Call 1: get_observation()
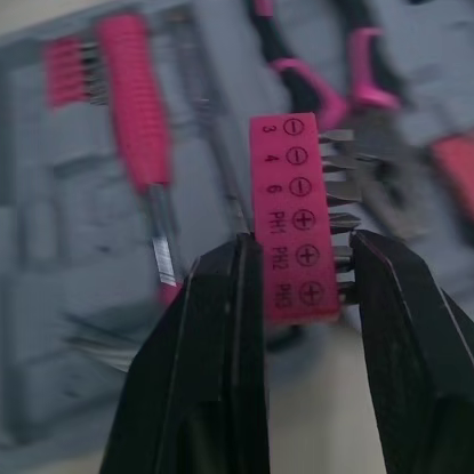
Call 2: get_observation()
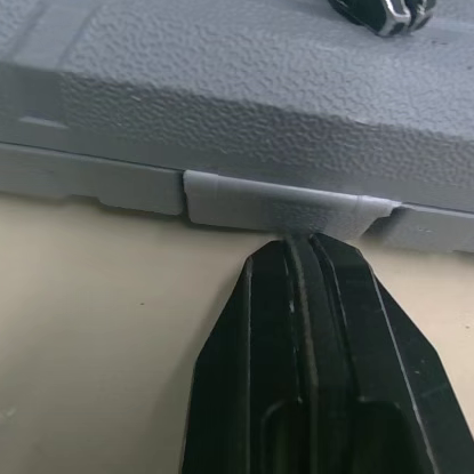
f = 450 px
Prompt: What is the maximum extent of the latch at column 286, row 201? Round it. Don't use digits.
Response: Three centimetres

